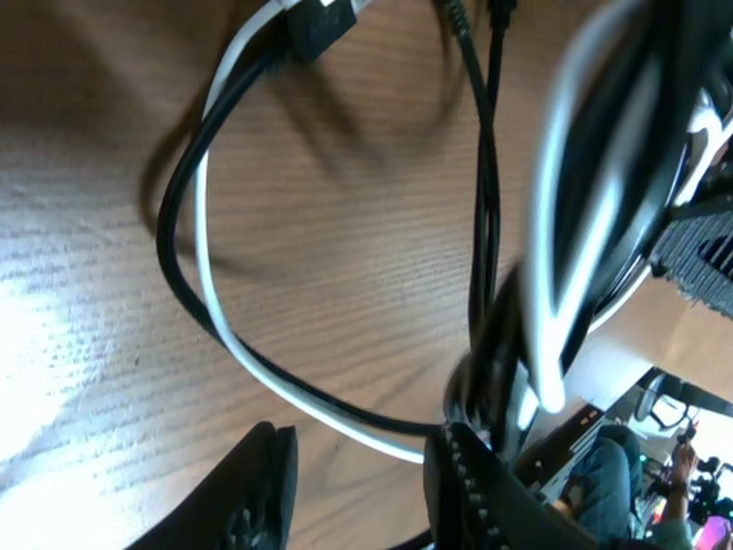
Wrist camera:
What is the distance between pixel (x=129, y=174) and pixel (x=355, y=463), measured point to point (centimeters)? Answer in a sentence.
Answer: That's roughly 19.1 cm.
What is the distance between pixel (x=64, y=300) and pixel (x=177, y=382), measured point to point (centimeters)? Answer in a sentence.
Answer: That's roughly 4.7 cm.
What is the distance between pixel (x=318, y=176) and pixel (x=342, y=312), measured point to point (centimeters)? Answer in a sentence.
Answer: That's roughly 6.1 cm.
How much distance separates the camera from pixel (x=219, y=66) (centimeters)? Tell me briefly.
Answer: Roughly 12.4 cm from the viewpoint.
Checking: how far is pixel (x=64, y=300) from my camera right now (centimeters)? Tell me briefly.
Answer: 12.1 cm, roughly.
